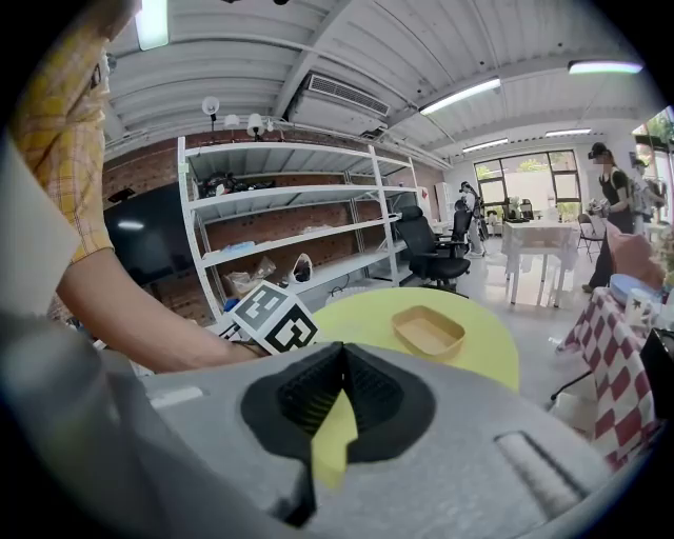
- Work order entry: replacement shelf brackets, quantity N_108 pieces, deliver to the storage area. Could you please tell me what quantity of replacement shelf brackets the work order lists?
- N_108 pieces
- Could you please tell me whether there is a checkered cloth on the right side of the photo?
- Yes, there is.
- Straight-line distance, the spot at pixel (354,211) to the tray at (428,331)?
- About 226 centimeters.
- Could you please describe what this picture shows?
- A fisheye view from a gripper shows a bright indoor workspace with a round yellow-green table holding a shallow tan tray, metal shelves along a brick wall, office chairs, and a few people.
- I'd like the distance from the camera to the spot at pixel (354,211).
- About 240 centimeters.
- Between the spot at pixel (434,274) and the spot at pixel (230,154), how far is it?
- About 221 centimeters.
